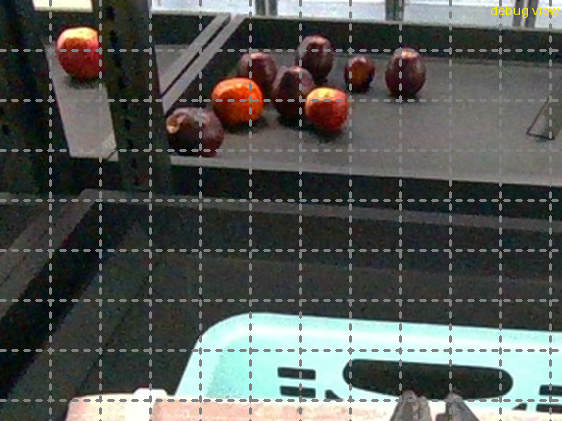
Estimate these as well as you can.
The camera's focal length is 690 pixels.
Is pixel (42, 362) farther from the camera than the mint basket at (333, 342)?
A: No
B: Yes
B: Yes
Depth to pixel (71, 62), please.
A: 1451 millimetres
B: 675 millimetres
A: 1451 millimetres
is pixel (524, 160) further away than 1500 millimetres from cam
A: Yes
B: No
B: No
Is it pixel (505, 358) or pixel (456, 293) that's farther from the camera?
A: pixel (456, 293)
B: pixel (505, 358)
A: pixel (456, 293)
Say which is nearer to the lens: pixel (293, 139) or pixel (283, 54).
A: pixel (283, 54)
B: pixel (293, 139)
B: pixel (293, 139)
